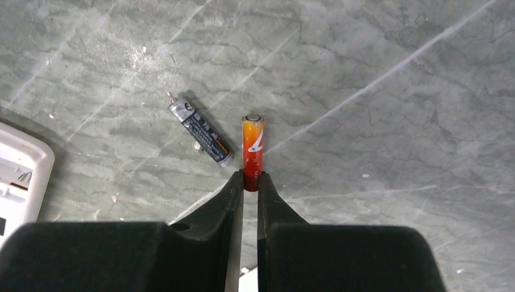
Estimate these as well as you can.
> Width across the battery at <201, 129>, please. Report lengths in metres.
0.010 metres
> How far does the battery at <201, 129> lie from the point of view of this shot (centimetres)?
12.9 centimetres
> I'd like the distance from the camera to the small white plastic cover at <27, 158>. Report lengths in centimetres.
12.9 centimetres
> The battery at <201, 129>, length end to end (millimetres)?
47 millimetres
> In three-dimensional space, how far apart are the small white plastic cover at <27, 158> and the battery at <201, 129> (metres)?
0.087 metres
